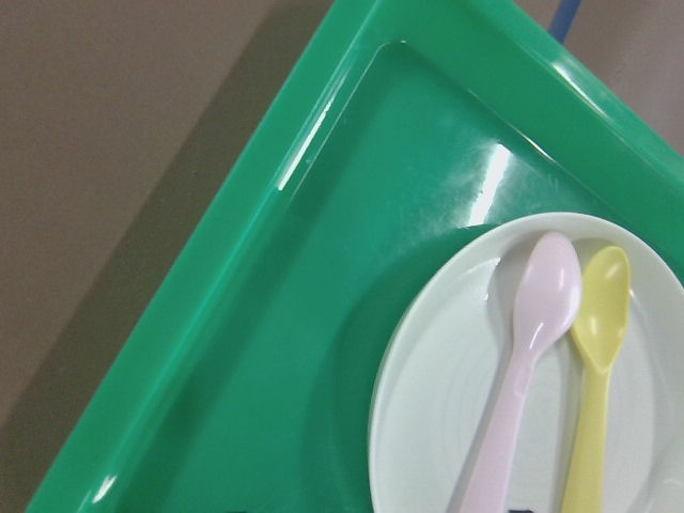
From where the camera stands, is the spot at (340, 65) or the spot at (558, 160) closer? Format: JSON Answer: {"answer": "spot at (340, 65)"}
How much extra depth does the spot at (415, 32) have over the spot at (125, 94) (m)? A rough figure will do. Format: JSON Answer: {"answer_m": 0.03}
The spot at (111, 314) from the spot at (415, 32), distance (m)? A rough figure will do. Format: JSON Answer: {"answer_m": 0.16}
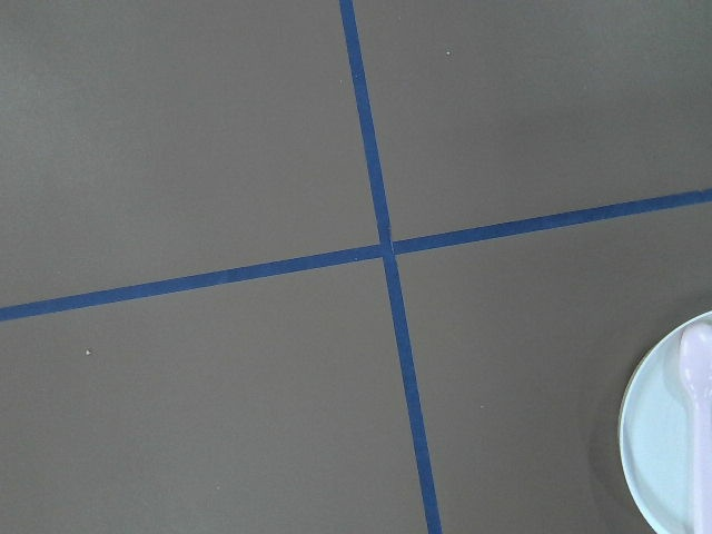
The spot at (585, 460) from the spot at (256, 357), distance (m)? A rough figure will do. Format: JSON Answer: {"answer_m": 0.26}
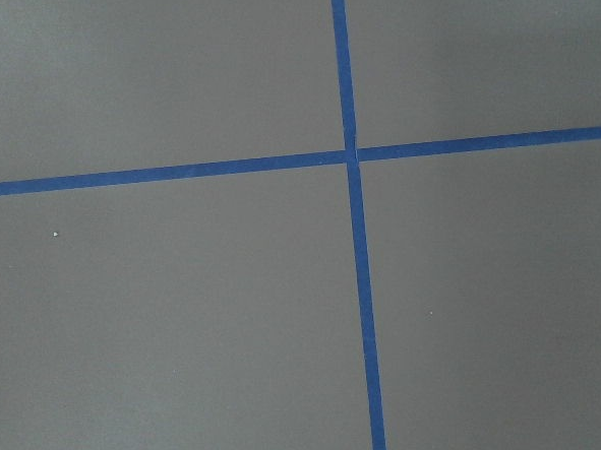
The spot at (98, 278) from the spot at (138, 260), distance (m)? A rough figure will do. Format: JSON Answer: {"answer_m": 0.04}
